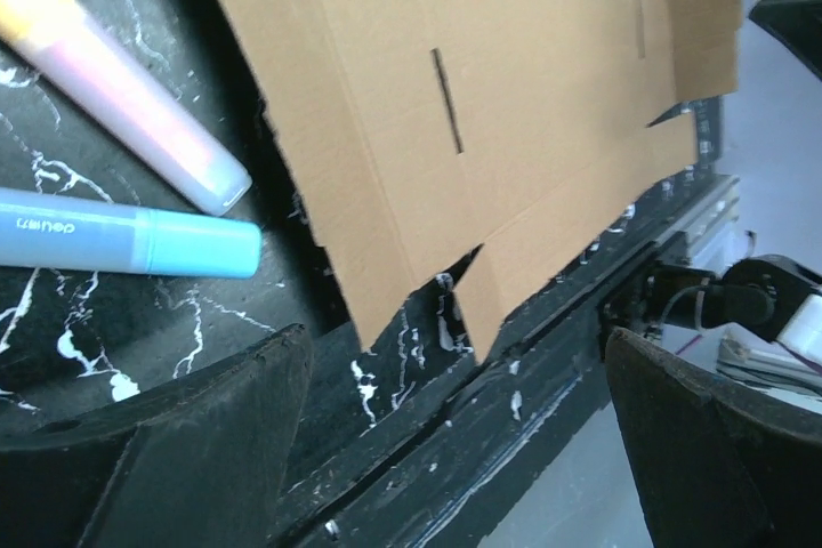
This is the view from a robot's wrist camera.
If a gradient fades the image to black at its bottom edge, which of the blue marker at (62, 233) or the slit at (435, 51) would be dimmed more?
=> The blue marker.
If you listed the objects in the order a Hebrew reader scans a line, which comes last, the blue marker at (62, 233) or the slit at (435, 51)?
=> The blue marker.
Suppose a straight sweep across the picture passes the slit at (435, 51) and then the blue marker at (62, 233). Does it end on the left or right side?
=> Left.
If a depth map placed the blue marker at (62, 233) at the distance where the slit at (435, 51) really is, would the mapped distance for the blue marker at (62, 233) be too high or too low?
=> Too high.
